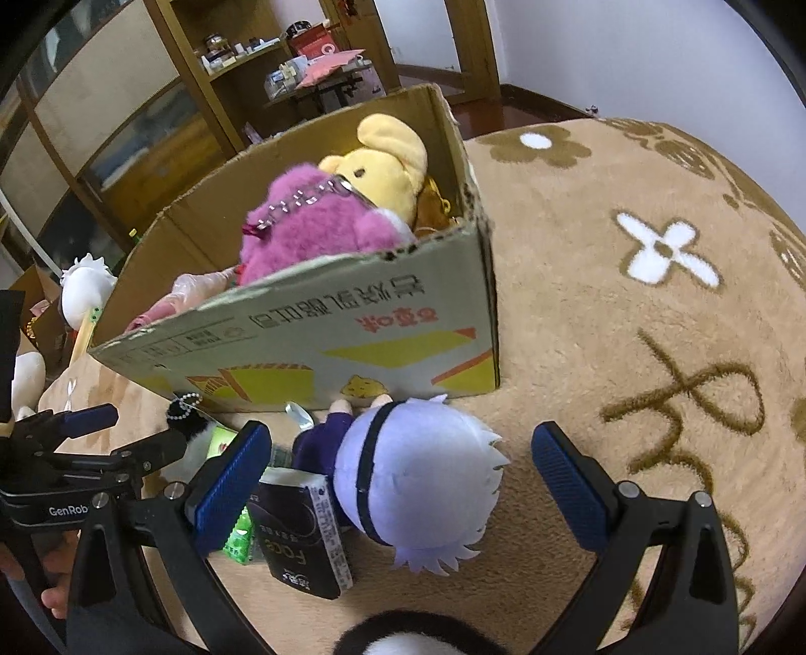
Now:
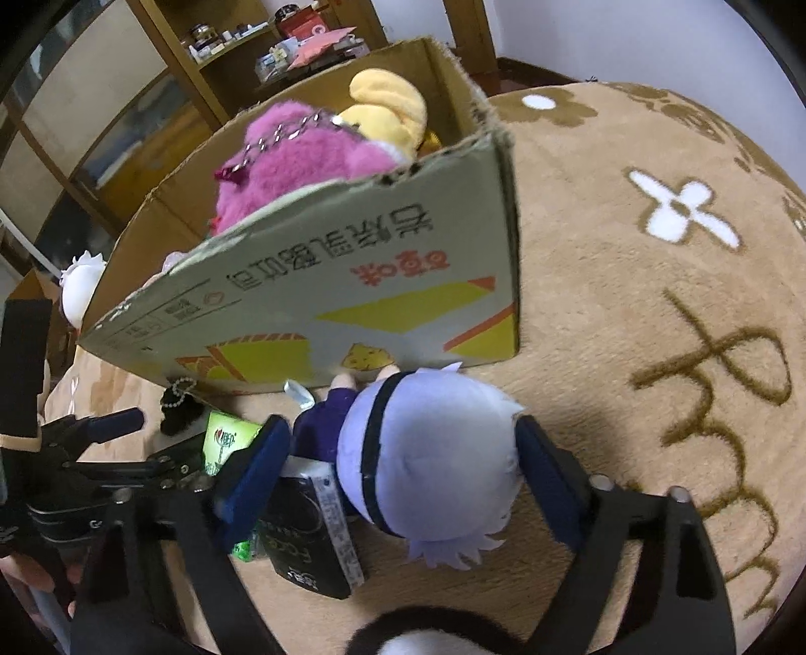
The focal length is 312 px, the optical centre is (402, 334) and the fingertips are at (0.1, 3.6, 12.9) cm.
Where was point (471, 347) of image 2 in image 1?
[455, 382]
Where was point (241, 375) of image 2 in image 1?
[246, 395]
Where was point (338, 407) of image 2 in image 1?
[336, 429]
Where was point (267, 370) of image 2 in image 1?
[271, 393]
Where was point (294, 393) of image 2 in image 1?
[295, 414]
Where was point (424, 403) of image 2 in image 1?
[414, 430]
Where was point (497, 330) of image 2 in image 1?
[478, 369]
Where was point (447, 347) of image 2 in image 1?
[434, 381]
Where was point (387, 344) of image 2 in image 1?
[381, 377]
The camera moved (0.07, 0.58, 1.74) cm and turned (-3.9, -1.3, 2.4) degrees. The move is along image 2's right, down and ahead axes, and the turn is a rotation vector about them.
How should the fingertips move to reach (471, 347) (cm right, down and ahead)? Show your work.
Match in image 1: (455, 382)
Lens distortion: small
With the camera's turn undone = (455, 382) rotated by (3.9, 1.3, -2.4) degrees = (463, 358)
Parallax in y = 358 - 347 = 11 px
Pixels from centre = 358 - 334 = 24 px
Depth = (focal length * move down - pixels from centre * move ahead) / parallax = (312 * 0.58 - 24 * 1.74) / 11 = (180.96 - 41.76) / 11 = 139.2 / 11 = 12.7 cm
Right of the camera = (x - centre x) * depth / focal length = (471 - 402) * 12.7 / 312 = 2.8 cm
Down from the camera = (y - centre y) * depth / focal length = (347 - 334) * 12.7 / 312 = 0.5 cm
From the fingertips = (right, down, depth) - fingertips = (2.8, 0.5, 12.7) - (0.1, 3.6, 12.9) = (2.7, -3.1, -0.2) cm
Would closing now pinch that exact spot? no
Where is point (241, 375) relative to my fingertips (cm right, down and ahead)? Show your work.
Match in image 1: (246, 395)
Lens distortion: noticeable, but triangulation still works here
With the camera's turn undone = (246, 395) rotated by (3.9, 1.3, -2.4) degrees = (259, 379)
Parallax in x = 259 - 241 = 18 px
Pixels from centre = 259 - 402 = -143 px
Depth = (focal length * move right - pixels from centre * move ahead) / parallax = (312 * 0.07 - (-143) * 1.74) / 18 = (21.84 - (-248.82)) / 18 = 270.66 / 18 = 15.0 cm
Right of the camera: about -8.6 cm
Down from the camera: about 2.2 cm
From the fingertips = (right, down, depth) - fingertips = (-8.6, 2.2, 15.0) - (0.1, 3.6, 12.9) = (-8.7, -1.4, 2.1) cm
Would closing now pinch that exact spot? no
